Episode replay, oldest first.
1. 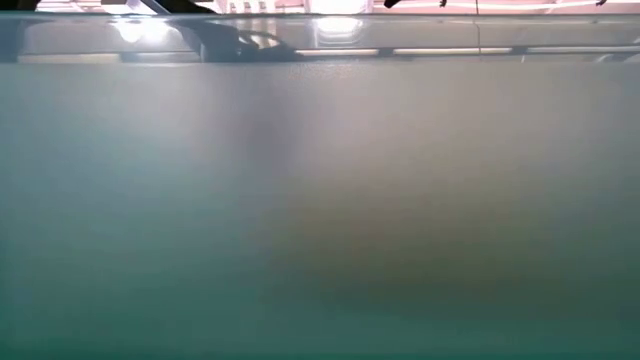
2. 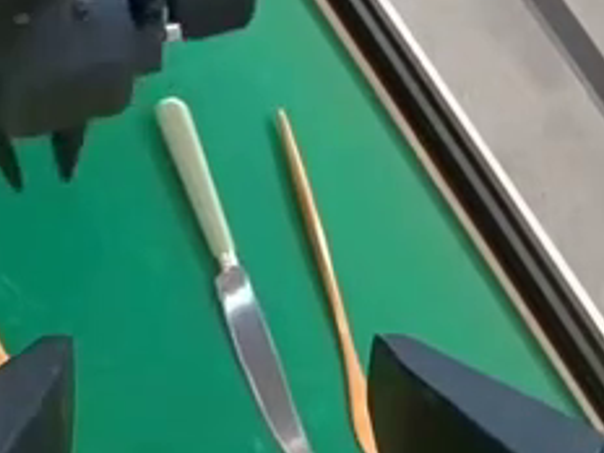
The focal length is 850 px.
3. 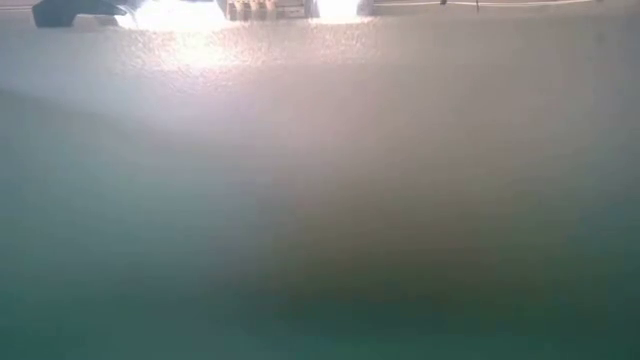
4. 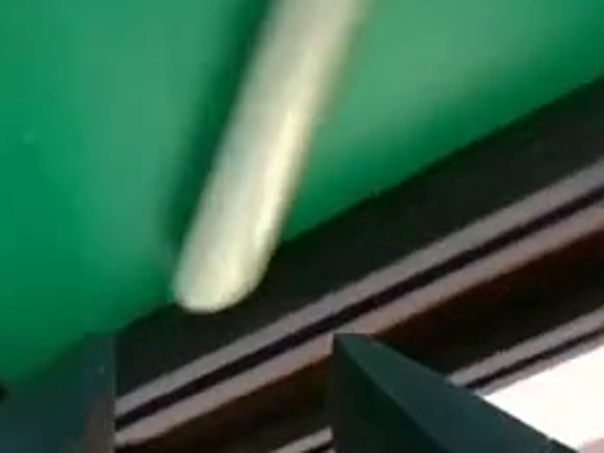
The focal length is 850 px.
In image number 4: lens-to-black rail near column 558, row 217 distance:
0.188 m
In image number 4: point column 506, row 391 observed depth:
0.238 m
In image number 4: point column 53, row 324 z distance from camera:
0.198 m
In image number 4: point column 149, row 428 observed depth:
0.209 m
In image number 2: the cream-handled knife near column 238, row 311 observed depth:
0.456 m
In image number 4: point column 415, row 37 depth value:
0.162 m
